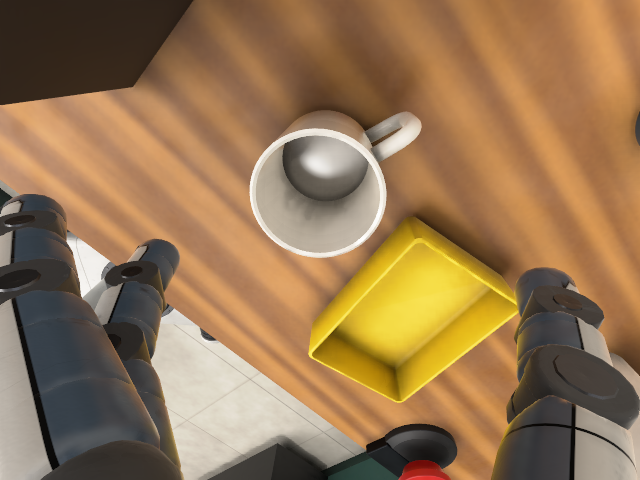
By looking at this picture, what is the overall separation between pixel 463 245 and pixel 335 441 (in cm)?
213.1

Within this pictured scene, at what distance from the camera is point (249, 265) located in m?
0.372

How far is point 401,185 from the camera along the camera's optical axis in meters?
0.316

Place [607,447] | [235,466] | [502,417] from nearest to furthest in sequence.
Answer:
[607,447] → [502,417] → [235,466]

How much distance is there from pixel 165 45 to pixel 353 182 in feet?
0.632

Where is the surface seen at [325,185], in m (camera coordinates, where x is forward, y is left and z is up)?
(0.315, -0.005, 0.051)

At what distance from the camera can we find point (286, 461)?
1.956 metres

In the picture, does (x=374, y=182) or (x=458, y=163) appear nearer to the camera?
(x=374, y=182)

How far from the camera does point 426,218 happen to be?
0.330 m

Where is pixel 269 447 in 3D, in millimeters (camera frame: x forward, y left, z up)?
(2011, 302, -1240)

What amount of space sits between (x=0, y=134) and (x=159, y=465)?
1.373 feet

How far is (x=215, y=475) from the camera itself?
220.7 cm

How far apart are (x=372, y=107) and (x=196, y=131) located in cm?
15.9

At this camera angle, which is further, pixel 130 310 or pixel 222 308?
pixel 222 308

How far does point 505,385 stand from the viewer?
43.2 centimetres

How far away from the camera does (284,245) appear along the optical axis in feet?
0.785

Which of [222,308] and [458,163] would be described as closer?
[458,163]

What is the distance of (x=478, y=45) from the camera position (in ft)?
0.851

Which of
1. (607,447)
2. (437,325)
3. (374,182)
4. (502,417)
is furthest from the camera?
(502,417)

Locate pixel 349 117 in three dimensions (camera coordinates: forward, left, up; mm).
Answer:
(282, -25, 102)

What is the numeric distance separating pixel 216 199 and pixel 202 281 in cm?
10.6

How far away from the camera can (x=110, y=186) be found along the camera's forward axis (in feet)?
1.108

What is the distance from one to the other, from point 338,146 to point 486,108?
12.6 centimetres
